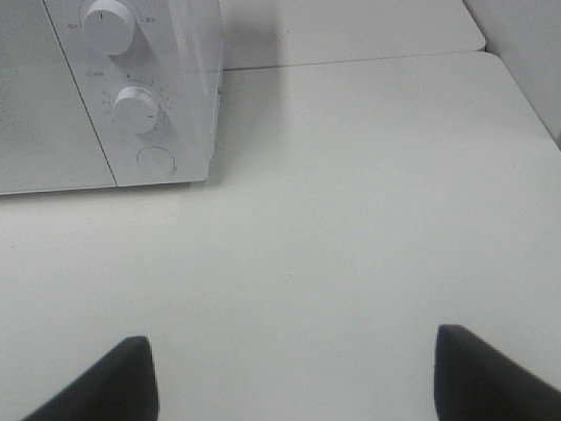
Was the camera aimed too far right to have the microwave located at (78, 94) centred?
yes

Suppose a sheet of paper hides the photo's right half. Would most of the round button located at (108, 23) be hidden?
no

